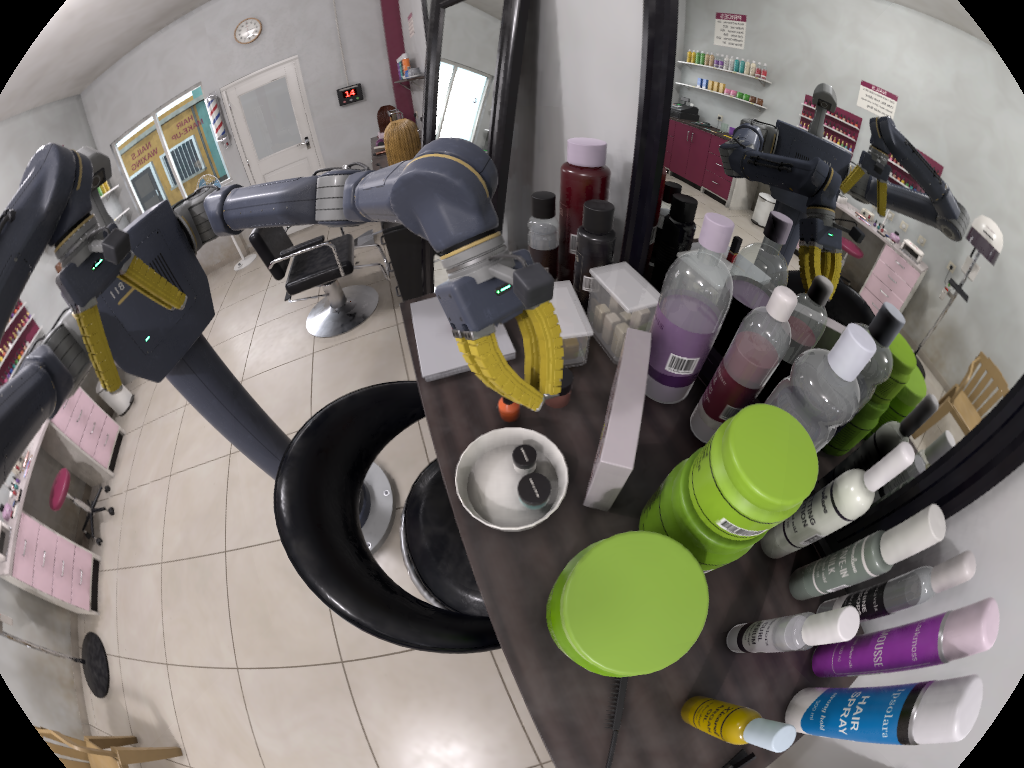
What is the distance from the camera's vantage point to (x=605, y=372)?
0.56 m

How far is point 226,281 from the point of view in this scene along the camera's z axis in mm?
2929

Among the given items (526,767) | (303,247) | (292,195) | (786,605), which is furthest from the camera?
(303,247)

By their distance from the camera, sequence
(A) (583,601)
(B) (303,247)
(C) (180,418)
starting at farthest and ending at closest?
(C) (180,418), (B) (303,247), (A) (583,601)

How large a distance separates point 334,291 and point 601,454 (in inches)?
91.19

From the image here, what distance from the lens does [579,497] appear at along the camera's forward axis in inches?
17.17

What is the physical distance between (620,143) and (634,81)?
131mm

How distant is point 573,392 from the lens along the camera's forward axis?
1.781 ft

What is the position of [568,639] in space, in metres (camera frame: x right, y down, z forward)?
(0.045, 0.202, 0.228)

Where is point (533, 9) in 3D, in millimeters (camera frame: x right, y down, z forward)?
(53, -916, 517)

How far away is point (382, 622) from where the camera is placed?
1.063ft

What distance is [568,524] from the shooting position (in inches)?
16.31

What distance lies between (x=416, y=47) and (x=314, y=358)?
250.5cm

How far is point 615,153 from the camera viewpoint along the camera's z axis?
21.95 inches

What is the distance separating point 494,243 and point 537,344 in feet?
0.42

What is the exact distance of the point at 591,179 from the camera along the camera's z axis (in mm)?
520

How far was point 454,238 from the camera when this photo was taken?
0.939 feet

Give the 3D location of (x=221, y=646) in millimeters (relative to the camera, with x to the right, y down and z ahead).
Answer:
(-1351, 1221, 918)

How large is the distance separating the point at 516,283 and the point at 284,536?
0.40 m

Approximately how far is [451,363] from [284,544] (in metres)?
0.37

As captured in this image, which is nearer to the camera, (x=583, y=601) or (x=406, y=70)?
(x=583, y=601)

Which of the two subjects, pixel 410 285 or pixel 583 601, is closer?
pixel 583 601

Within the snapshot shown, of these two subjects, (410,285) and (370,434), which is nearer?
(370,434)
